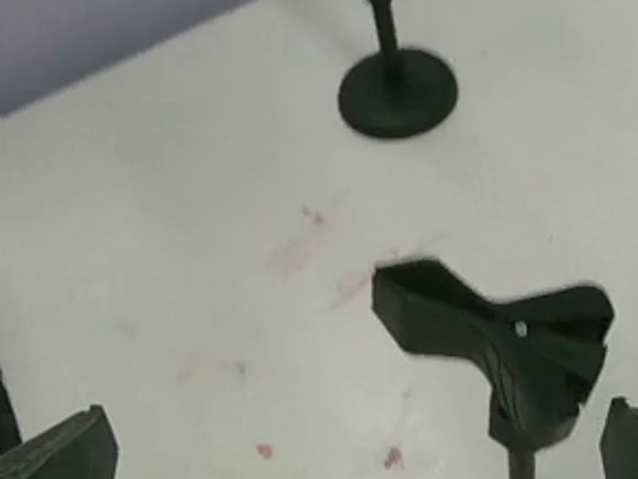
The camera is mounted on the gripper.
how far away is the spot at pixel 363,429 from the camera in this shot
599 mm
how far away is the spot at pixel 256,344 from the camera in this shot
664 mm
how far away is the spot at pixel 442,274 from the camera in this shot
279 mm
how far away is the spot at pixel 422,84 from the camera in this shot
786 mm
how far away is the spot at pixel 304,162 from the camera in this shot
774 mm
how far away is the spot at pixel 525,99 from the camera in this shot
768 mm
